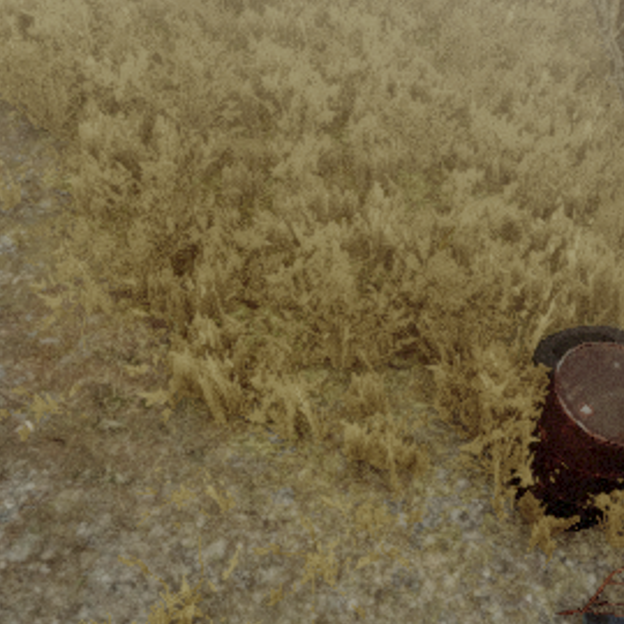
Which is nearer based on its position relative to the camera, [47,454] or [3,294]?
[47,454]

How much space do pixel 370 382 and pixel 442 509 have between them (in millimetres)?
817

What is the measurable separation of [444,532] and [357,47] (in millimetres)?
4259

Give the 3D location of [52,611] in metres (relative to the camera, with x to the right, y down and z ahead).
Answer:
(-1.09, 1.31, 3.43)

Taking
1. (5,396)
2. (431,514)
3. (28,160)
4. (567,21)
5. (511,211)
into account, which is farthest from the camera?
(567,21)

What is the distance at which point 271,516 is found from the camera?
372 centimetres

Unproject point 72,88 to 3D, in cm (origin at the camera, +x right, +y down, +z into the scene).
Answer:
(-155, -150, 560)

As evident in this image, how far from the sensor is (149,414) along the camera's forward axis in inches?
168

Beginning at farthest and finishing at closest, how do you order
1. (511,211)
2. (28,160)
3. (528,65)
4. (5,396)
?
1. (528,65)
2. (28,160)
3. (511,211)
4. (5,396)

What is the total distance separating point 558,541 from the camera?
358cm

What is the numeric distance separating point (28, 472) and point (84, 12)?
3672 millimetres

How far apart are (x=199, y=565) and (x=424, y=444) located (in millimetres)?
1230

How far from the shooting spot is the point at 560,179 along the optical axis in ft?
17.4

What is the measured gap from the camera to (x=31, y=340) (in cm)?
463

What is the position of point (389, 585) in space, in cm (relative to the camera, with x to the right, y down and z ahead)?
(38, 131, 345)

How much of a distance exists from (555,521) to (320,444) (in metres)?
1.32

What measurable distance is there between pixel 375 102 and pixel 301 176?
0.99 meters

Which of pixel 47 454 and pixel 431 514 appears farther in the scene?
pixel 47 454

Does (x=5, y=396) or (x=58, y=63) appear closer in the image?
(x=5, y=396)

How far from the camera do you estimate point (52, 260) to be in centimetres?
506

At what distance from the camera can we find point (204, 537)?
144 inches

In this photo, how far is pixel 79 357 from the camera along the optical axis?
456 cm

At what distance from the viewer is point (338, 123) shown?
6151 millimetres
